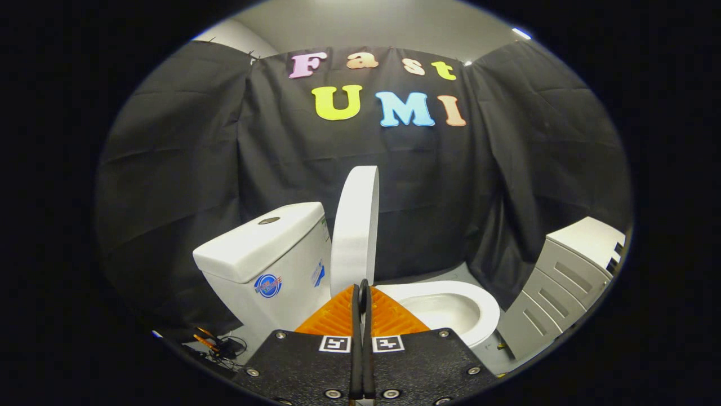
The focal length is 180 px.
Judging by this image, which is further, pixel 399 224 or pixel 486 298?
pixel 399 224

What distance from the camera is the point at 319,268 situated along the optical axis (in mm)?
393

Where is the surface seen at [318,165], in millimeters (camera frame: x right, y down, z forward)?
(-281, -304, 1024)

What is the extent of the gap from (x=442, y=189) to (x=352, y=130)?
0.711 m

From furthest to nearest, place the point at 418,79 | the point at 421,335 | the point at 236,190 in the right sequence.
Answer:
the point at 418,79 → the point at 236,190 → the point at 421,335

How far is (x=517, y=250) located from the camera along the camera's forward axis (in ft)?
2.794

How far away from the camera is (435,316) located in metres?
0.427

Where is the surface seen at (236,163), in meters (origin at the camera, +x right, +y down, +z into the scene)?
(-0.770, -0.324, 0.865)

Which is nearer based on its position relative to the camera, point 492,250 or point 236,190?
point 236,190

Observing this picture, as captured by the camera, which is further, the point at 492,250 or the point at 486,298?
the point at 492,250

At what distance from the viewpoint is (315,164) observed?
3.350 feet

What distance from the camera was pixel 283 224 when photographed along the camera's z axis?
305 millimetres

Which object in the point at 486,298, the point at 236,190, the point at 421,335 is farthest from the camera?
the point at 236,190

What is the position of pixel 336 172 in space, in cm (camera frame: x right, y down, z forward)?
(-17.5, -25.3, 104.2)

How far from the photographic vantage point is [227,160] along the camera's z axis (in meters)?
0.793

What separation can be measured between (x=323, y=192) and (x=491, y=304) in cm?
100.3

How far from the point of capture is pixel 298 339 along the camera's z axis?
62 millimetres

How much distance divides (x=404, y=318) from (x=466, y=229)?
1.325 m

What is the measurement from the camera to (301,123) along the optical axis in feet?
3.143

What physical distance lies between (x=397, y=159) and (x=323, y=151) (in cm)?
45.1

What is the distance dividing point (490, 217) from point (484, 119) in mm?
852

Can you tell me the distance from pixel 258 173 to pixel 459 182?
1.281 metres

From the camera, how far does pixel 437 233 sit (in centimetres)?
116.7
